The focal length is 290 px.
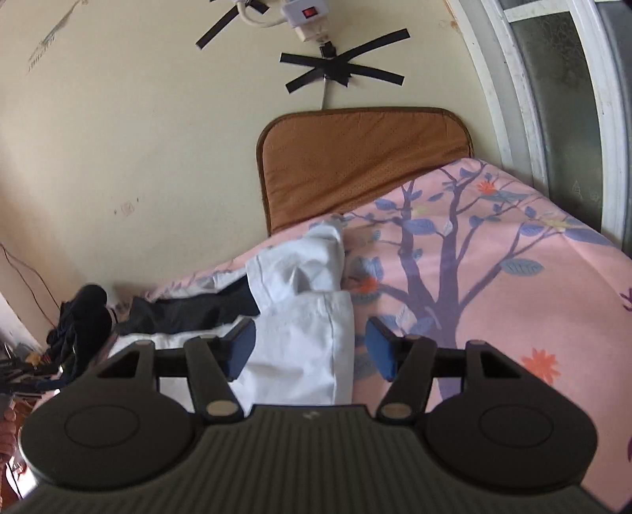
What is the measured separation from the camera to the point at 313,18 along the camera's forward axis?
0.357 m

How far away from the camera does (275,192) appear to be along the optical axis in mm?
542

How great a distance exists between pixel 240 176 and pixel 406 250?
0.376 metres

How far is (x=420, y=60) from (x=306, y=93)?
0.697ft

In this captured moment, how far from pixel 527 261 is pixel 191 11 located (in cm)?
64.8

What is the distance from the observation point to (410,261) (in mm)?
274

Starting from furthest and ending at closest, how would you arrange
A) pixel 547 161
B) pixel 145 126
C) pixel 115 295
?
pixel 115 295
pixel 145 126
pixel 547 161

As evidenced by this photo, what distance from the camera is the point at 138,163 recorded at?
55.7 centimetres

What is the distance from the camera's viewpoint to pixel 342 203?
1.697 ft

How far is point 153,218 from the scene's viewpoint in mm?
620

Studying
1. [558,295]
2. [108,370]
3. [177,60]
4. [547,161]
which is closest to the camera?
[108,370]

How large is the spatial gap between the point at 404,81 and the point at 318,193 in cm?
25.7

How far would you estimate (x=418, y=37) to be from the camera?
38.2 centimetres

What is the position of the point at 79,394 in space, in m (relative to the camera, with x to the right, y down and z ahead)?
(-0.056, 0.035, 0.050)

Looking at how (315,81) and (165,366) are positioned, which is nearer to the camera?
(165,366)

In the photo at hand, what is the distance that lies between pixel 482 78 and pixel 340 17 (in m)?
0.269

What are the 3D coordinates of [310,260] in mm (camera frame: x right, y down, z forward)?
(3, 10, 337)

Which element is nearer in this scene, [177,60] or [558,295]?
[558,295]

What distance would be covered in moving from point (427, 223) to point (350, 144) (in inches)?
9.21

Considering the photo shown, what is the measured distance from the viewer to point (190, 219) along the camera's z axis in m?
0.609

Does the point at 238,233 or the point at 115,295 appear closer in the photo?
the point at 238,233

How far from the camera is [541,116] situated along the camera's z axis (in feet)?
1.085

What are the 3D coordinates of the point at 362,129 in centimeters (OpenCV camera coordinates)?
(9.2, -20.8, 46.6)
